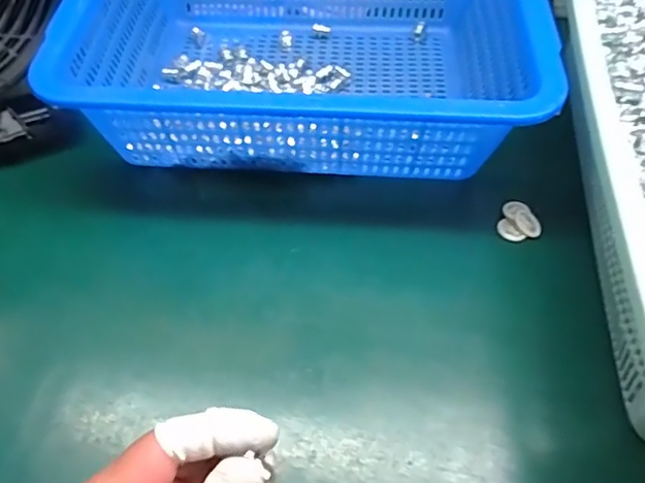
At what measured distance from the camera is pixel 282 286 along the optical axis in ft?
1.30

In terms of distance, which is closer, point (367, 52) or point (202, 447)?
point (202, 447)

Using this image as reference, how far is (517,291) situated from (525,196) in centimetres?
8.7

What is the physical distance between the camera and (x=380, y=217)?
439mm

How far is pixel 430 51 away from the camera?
21.27 inches

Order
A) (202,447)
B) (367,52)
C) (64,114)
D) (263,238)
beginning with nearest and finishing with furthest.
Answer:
(202,447), (263,238), (64,114), (367,52)

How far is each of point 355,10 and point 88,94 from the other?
11.63 inches

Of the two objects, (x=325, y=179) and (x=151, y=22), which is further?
(x=151, y=22)

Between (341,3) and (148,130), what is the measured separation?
257mm

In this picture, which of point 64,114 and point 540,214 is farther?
point 64,114

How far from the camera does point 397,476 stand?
329 mm

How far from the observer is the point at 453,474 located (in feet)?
1.08

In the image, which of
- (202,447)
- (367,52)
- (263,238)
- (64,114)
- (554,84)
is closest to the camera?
(202,447)

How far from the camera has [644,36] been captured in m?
0.39

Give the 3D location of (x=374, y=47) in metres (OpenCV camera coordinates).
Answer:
(0.049, -0.187, 0.546)

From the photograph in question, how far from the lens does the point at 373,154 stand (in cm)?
41.3

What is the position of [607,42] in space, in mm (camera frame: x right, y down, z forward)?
(186, -130, 376)

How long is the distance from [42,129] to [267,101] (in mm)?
235

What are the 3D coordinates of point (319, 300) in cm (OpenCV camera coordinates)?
(-0.2, 4.0, 39.1)

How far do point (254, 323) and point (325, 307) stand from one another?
0.05m

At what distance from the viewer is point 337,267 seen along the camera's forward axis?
40.8 centimetres

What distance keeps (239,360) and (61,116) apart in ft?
0.89

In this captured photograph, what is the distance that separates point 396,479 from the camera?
32.8 centimetres
